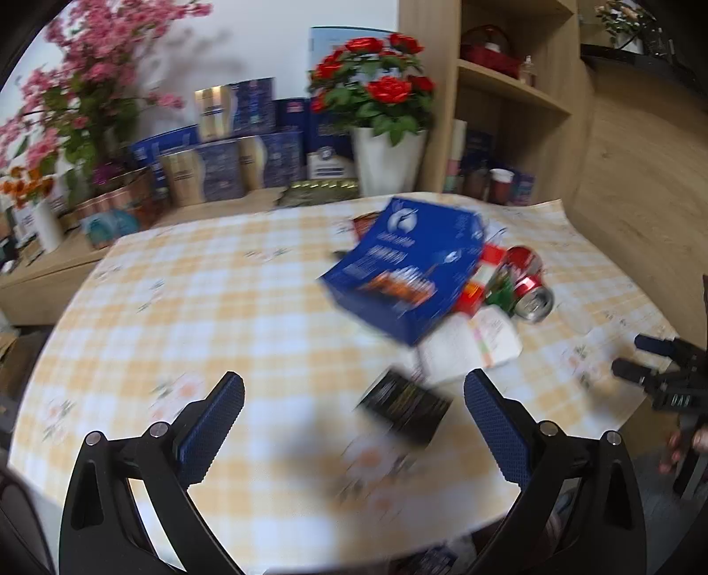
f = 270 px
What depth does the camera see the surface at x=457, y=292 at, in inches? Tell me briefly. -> Roughly 9.3 inches from the viewpoint.
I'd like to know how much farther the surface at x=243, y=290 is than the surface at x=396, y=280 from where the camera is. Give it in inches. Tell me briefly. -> Estimated 2.3 inches.
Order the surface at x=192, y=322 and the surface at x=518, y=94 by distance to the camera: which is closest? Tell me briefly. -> Looks like the surface at x=192, y=322.
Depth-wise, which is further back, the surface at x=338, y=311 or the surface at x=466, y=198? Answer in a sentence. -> The surface at x=466, y=198 is further away.
